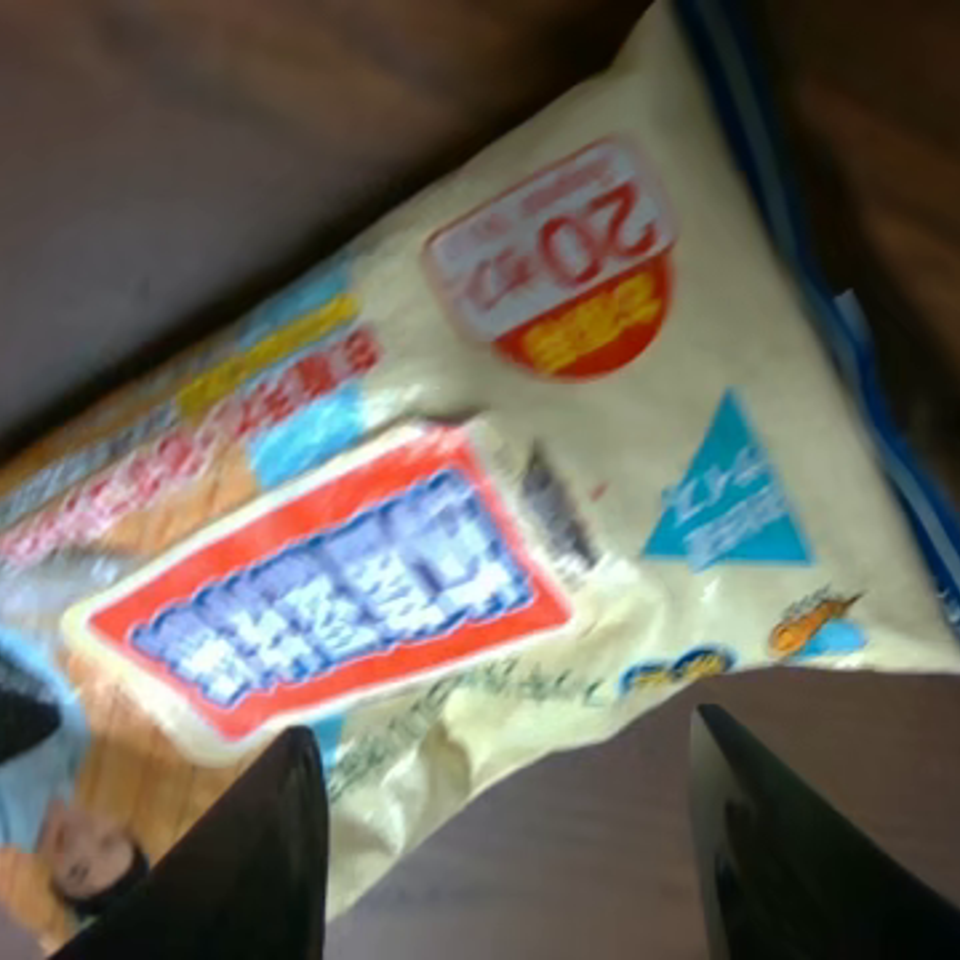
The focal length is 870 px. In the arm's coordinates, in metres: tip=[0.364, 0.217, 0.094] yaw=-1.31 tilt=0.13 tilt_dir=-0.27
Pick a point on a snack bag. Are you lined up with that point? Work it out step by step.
Snack bag: at (494, 497)
Spot straight below the gripper: (461, 562)
Gap right in the image ~ 0.006 m
Gap up in the image ~ 0.012 m
Image right, in the arm's axes = (cos(yaw), sin(yaw)) = (cos(-1.31), sin(-1.31)) = (0.258, -0.966)
Image up, in the arm's axes = (-sin(yaw), cos(yaw)) = (0.966, 0.258)
Move = gap right * image right + gap up * image up = 0.006 * (0.258, -0.966) + 0.012 * (0.966, 0.258) = (0.013, -0.003) m
Target = tip + move = (0.364, 0.217) + (0.013, -0.003) = (0.377, 0.214) m
Length of the move = sqrt(0.013**2 + (-0.003)**2) = 0.013 m
Lined up (within 0.02 m)? 0.013 < 0.02, so yes
